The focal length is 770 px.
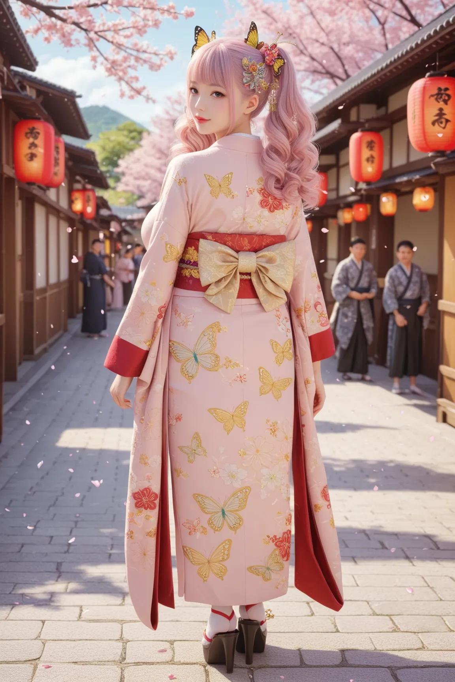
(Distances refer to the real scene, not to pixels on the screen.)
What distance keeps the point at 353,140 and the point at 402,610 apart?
925 cm

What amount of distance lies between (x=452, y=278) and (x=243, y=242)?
5431 millimetres

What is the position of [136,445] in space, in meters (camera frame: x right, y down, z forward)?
(-0.36, 0.41, 3.02)

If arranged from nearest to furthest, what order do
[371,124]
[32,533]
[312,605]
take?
[312,605] < [32,533] < [371,124]

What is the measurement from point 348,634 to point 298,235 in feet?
5.65

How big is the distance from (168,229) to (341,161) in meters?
14.0

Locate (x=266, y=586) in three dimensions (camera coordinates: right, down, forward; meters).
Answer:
(0.16, 0.97, 3.05)

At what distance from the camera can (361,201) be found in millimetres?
13586

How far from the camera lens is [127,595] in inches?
146

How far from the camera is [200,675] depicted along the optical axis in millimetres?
2932

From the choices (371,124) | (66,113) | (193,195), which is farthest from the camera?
(66,113)

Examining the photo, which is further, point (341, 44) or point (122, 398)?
point (341, 44)

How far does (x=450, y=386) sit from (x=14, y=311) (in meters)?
5.90

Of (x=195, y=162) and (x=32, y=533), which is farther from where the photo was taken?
(x=32, y=533)

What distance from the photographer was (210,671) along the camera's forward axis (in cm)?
298

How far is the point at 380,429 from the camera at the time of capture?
7898mm

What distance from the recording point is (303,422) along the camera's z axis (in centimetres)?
320

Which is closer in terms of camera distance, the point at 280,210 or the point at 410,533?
the point at 280,210

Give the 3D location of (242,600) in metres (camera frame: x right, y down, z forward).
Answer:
(0.06, 1.01, 3.00)

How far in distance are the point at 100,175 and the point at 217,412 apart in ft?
60.1

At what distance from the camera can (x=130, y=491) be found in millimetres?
3023

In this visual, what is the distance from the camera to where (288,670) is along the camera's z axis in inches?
118

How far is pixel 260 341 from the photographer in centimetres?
301
